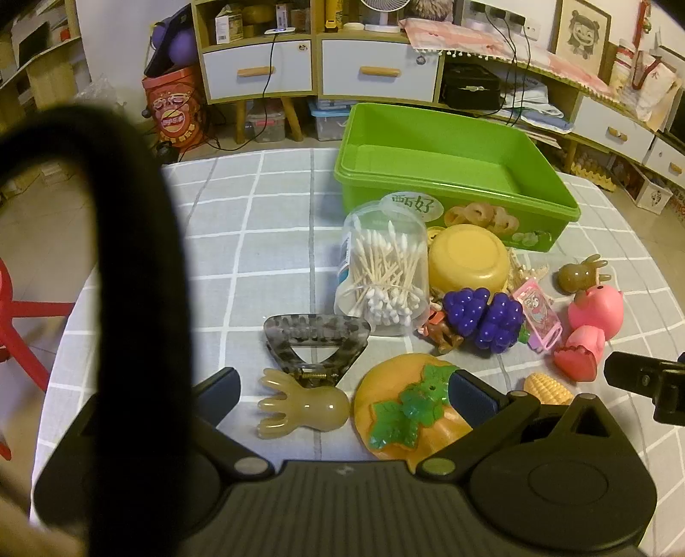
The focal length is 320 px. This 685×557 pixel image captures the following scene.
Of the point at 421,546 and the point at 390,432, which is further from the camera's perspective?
the point at 390,432

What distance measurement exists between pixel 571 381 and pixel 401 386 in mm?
155

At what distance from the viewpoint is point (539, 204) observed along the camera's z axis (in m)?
0.251

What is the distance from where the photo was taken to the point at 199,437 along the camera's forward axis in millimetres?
69

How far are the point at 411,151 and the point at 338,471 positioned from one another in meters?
0.445

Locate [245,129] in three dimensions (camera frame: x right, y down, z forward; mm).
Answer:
(-363, -623, 1026)

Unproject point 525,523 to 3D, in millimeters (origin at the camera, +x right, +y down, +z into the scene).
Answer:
(32, 40, 38)

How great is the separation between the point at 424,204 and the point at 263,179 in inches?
8.13

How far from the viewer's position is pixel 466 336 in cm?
22.2

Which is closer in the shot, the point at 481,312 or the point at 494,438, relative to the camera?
the point at 494,438

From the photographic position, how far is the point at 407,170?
38.6cm

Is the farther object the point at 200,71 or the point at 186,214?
the point at 200,71

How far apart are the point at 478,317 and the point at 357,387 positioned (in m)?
0.097

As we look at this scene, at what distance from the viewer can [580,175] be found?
997 mm

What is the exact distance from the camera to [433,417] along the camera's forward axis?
174 millimetres

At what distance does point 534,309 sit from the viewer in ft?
0.751

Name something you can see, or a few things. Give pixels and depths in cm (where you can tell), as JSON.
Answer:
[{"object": "cotton swab jar", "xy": [381, 279], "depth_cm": 23.1}, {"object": "red chair", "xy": [38, 309]}, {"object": "tan hand-shaped massager", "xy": [300, 407], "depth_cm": 18.1}, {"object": "orange fruit toy", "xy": [407, 411], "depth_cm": 18.0}, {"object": "black strap", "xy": [129, 257]}, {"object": "empty green box", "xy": [450, 172], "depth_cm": 38.9}]

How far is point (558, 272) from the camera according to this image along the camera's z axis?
269 mm
